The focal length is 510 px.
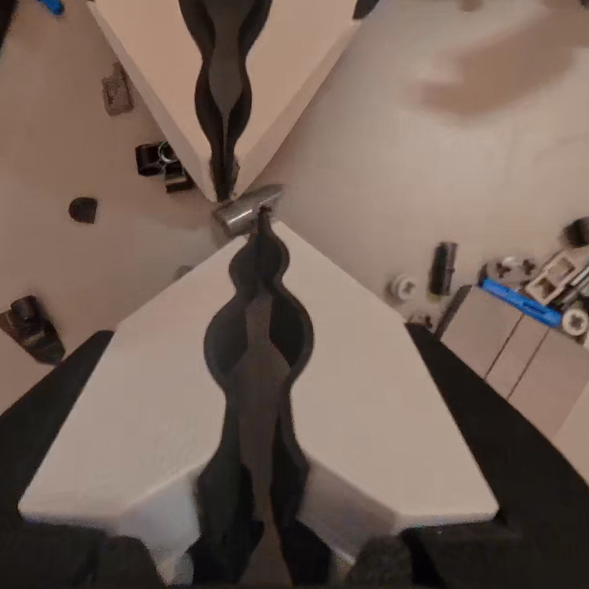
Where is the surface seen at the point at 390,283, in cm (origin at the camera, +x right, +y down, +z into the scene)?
(2.9, -0.4, 15.9)

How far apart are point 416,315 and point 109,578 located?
115mm

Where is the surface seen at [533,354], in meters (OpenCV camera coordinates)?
(0.067, 0.016, 0.148)

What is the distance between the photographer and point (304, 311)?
0.099 m

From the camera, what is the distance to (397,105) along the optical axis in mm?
164

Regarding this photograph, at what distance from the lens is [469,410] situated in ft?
0.265

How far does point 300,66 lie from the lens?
4.55 inches

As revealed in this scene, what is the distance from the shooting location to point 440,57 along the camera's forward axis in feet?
0.544

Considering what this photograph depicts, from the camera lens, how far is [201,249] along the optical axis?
0.158 meters

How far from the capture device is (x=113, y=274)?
157mm

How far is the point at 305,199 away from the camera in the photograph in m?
0.160

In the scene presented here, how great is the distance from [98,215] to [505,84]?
0.451 feet

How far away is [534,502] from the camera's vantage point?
6.9 centimetres

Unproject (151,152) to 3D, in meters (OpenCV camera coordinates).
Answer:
(-0.045, -0.045, 0.155)
